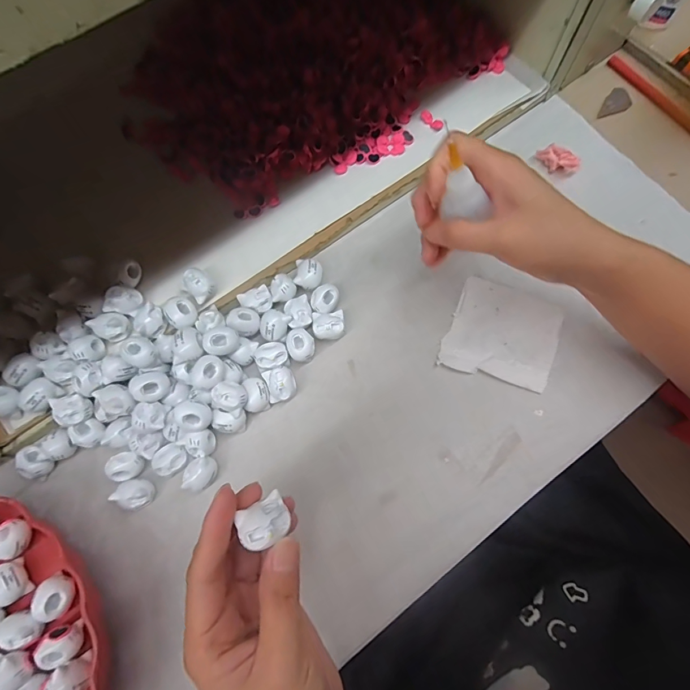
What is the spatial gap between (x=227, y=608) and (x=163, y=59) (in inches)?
17.64

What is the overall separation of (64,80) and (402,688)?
2.179 ft

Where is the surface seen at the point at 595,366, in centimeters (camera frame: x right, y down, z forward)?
(18.7, 1.6, 29.2)

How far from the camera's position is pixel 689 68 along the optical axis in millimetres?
366

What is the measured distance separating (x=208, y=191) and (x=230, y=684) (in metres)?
0.342

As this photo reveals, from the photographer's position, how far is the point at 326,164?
34.2cm

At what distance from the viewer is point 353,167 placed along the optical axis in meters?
0.343

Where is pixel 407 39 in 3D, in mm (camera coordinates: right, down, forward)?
(56, -275, 352)

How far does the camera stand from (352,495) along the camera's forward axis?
0.285m

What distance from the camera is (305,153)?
0.333 meters

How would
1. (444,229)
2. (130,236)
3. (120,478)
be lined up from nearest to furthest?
(444,229) < (120,478) < (130,236)

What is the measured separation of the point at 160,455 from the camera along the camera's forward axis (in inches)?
11.16

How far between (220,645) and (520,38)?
1.621 ft

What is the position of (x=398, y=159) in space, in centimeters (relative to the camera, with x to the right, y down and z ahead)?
(4.7, -16.4, 34.6)

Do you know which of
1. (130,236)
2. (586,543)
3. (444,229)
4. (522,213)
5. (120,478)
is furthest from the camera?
(130,236)

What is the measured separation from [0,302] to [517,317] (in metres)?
0.408

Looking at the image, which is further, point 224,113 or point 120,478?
point 224,113

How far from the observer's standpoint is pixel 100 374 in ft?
0.927

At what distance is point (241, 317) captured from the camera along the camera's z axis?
300mm

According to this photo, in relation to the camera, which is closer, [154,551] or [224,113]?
[154,551]

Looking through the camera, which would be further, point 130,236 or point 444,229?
point 130,236

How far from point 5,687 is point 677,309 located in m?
0.461

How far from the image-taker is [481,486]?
27.9 centimetres
